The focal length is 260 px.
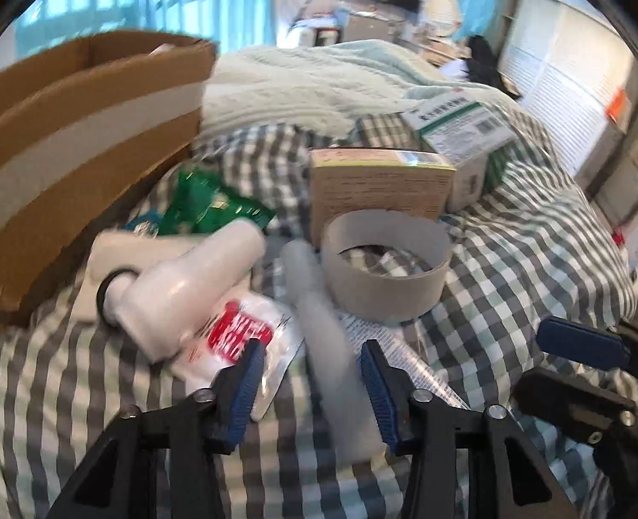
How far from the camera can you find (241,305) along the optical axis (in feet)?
0.47

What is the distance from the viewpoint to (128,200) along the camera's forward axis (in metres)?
0.18

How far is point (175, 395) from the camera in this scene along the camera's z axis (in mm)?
106

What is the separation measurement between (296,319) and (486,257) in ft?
0.45

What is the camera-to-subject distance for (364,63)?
506mm

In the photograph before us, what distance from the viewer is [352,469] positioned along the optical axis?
3.96 inches

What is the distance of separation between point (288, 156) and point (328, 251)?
0.15 meters

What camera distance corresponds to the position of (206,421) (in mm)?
63

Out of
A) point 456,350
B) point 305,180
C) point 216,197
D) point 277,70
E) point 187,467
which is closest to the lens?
point 187,467

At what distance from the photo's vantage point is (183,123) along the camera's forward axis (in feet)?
0.64

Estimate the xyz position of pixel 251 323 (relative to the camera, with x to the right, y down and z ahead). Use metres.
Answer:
(-0.035, 0.034, 0.133)

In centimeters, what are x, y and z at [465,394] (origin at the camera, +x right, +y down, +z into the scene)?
(8.3, 7.3, 11.6)

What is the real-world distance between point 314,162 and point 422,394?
0.446 feet

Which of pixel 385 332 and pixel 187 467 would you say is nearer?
pixel 187 467

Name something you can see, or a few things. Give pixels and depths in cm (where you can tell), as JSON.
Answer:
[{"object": "red-and-white packet", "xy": [236, 332], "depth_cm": 12.8}, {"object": "open cardboard box", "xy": [76, 139]}, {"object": "green packet", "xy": [210, 204], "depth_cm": 18.4}, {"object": "tape ring", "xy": [386, 264]}, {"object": "tan box", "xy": [377, 191], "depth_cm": 17.0}, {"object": "green-and-white box", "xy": [458, 130], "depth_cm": 17.7}]

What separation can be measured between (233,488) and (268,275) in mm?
128

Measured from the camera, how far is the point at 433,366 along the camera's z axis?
0.463 feet

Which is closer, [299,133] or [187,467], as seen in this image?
[187,467]
